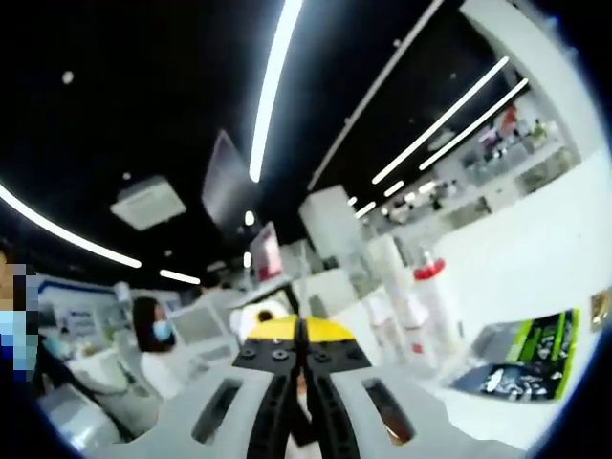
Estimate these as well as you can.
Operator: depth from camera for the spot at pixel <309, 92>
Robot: 222.6 centimeters
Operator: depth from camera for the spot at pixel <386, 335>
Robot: 22.4 centimeters
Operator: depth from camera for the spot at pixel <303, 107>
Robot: 247.2 centimeters
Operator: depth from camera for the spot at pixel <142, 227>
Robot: 257.8 centimeters
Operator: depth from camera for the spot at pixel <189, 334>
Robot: 121.9 centimeters
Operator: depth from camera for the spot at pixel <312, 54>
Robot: 164.0 centimeters
